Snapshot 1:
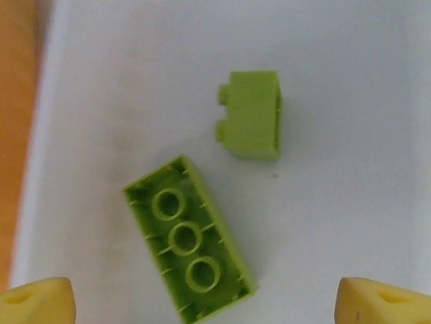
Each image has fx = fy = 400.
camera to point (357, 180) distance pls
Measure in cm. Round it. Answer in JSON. {"result_cm": 18}
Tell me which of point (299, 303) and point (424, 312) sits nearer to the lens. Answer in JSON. {"result": "point (424, 312)"}
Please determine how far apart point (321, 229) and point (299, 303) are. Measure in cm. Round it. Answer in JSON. {"result_cm": 3}
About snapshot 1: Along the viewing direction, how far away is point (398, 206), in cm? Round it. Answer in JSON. {"result_cm": 17}
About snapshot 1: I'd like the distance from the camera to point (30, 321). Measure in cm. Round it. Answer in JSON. {"result_cm": 7}
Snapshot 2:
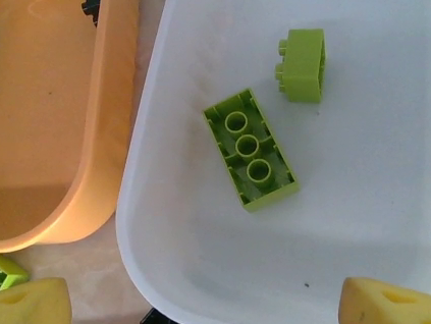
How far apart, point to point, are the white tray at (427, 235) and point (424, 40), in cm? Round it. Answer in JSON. {"result_cm": 11}
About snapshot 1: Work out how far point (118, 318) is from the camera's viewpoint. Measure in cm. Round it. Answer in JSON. {"result_cm": 18}
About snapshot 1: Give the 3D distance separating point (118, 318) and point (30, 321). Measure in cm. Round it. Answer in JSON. {"result_cm": 12}
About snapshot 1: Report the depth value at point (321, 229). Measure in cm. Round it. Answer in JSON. {"result_cm": 18}
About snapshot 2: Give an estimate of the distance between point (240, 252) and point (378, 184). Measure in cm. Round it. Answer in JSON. {"result_cm": 8}
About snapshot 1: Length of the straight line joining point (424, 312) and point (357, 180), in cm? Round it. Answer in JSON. {"result_cm": 11}
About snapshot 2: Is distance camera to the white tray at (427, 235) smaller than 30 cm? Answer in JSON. {"result": true}
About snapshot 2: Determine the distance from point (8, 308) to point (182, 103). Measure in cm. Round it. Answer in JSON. {"result_cm": 17}
